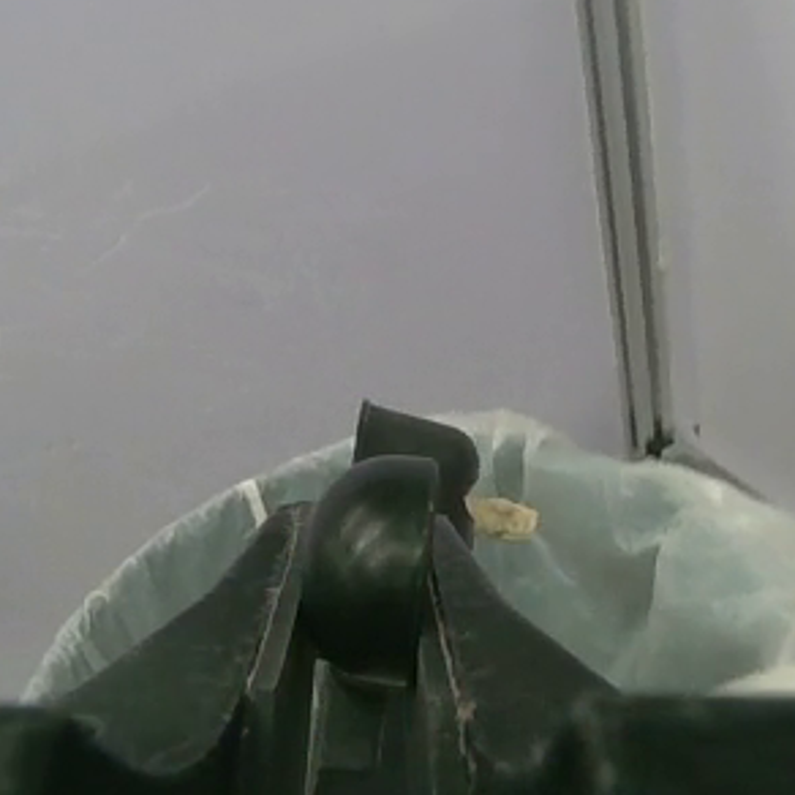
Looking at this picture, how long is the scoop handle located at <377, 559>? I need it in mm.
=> 25 mm
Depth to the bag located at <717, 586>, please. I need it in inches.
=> 12.5 in
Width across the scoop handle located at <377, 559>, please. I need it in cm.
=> 1.3 cm
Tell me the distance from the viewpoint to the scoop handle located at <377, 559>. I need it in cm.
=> 11.4 cm
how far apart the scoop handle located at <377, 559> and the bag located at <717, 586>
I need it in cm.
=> 23.2 cm
